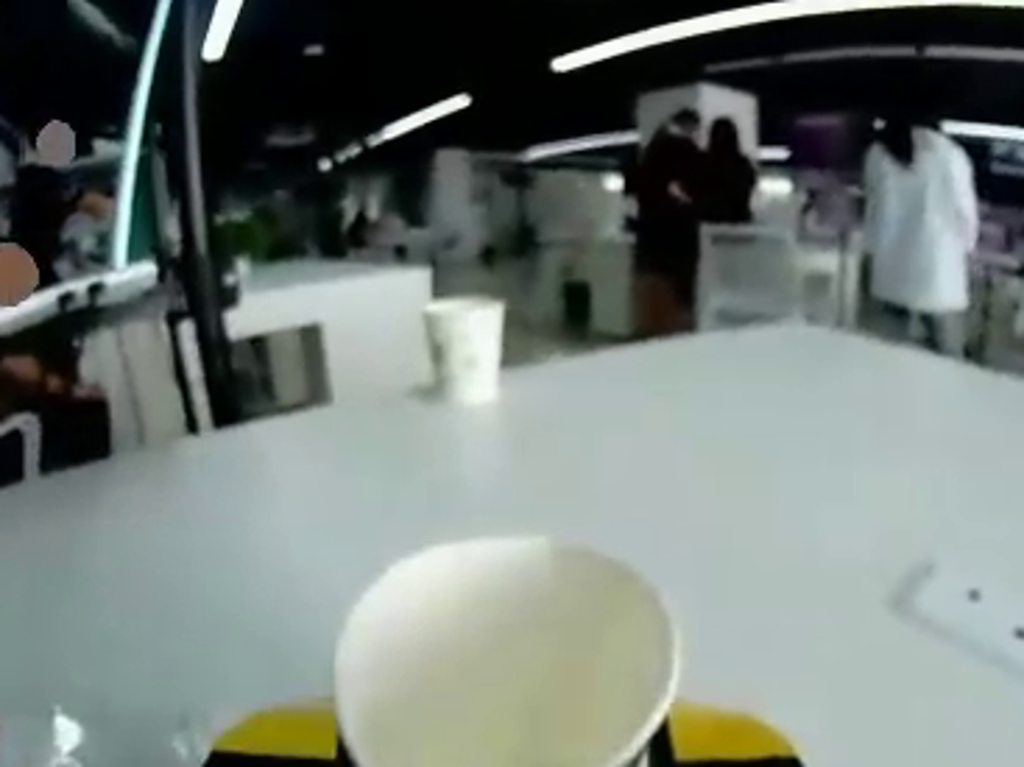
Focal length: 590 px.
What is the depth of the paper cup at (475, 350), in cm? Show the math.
True span ≈ 5.8 cm
Opposite edges: (431, 350), (500, 350)
Span in the image = 500 − 431 = 69 px
Depth = focal length × true span ÷ span in the image = 590 × 5.8 ÷ 69 = 49.6 cm
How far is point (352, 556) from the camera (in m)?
0.28
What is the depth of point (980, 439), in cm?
37.8
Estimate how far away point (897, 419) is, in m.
0.43
